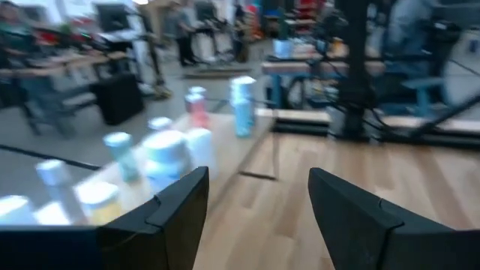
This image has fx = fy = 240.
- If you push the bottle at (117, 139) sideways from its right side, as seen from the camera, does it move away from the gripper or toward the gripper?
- Away from the gripper.
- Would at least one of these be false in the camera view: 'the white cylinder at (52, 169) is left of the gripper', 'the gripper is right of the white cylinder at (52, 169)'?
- No.
